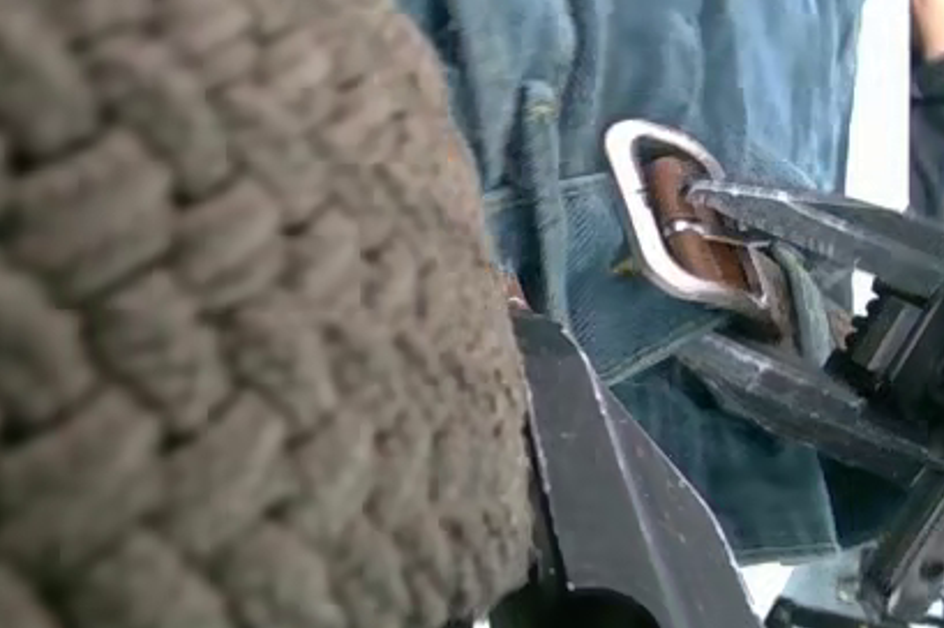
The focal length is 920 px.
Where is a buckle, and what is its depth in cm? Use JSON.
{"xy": [693, 259], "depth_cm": 18.3}
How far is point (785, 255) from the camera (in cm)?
19.8
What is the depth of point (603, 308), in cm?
17.0
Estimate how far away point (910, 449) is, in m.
0.187
